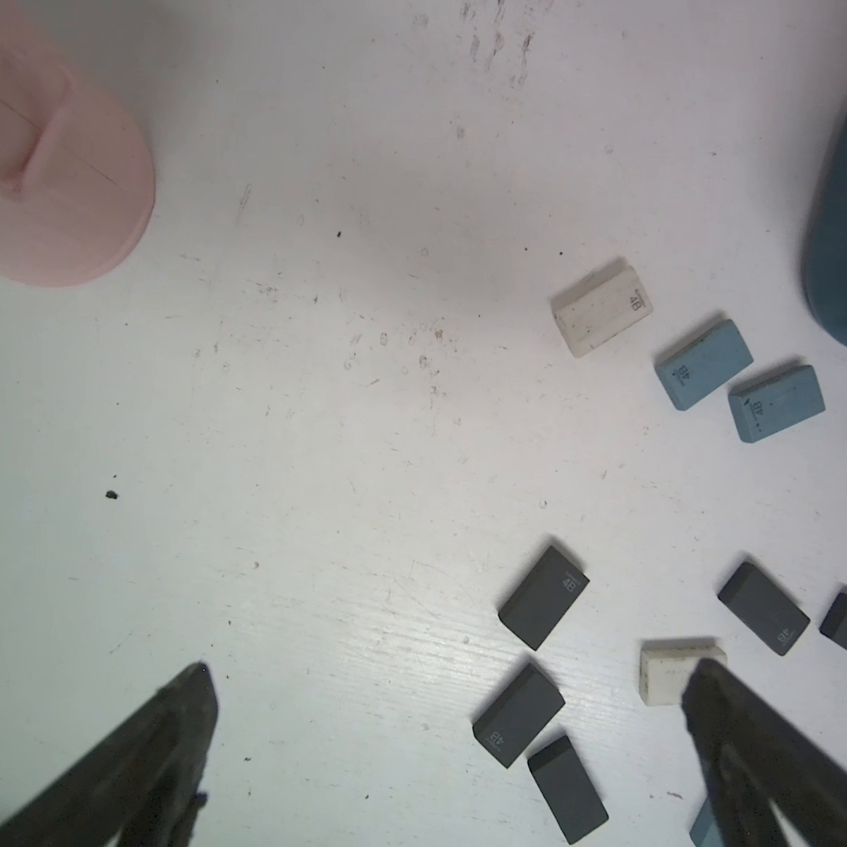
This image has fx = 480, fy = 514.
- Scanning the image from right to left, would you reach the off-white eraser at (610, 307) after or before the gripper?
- before
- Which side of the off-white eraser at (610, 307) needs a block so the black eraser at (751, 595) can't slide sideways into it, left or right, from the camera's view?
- right
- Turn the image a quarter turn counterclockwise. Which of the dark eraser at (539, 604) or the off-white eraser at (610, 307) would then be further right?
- the dark eraser
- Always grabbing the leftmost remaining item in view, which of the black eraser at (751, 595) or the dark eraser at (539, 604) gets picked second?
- the black eraser
